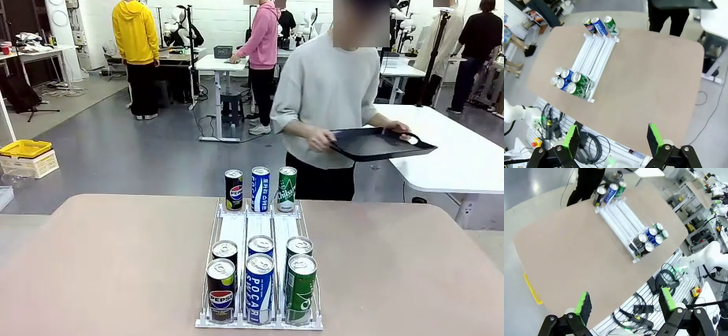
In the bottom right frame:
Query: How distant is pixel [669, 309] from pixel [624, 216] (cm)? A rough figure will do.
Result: 73 cm.
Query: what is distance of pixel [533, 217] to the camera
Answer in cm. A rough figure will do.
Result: 138 cm.
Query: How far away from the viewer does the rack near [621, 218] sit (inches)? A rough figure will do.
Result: 30 in.
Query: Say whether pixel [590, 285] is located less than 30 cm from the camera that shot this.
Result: No.
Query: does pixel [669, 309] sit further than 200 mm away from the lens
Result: No.
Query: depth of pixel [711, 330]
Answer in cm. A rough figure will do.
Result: 6 cm.
